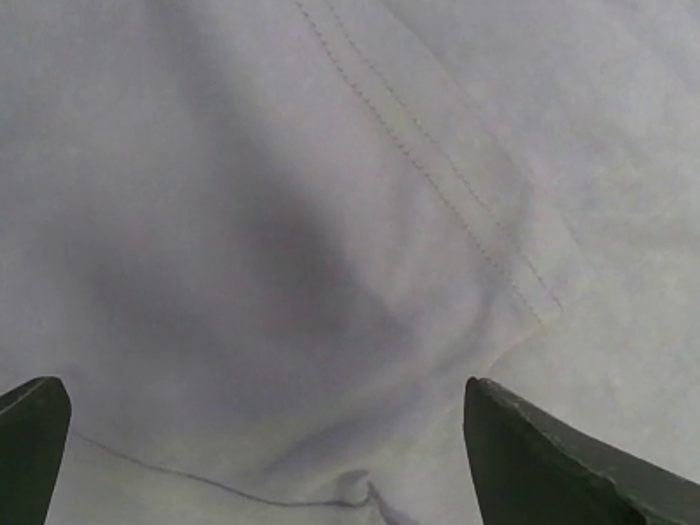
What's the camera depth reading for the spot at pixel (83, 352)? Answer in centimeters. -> about 16.4 centimeters
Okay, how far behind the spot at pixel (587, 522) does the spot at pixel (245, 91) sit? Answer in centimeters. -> about 7.2 centimeters
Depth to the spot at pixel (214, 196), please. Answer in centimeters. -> about 16.4 centimeters
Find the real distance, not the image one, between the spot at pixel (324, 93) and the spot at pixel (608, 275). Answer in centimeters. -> about 9.1 centimeters
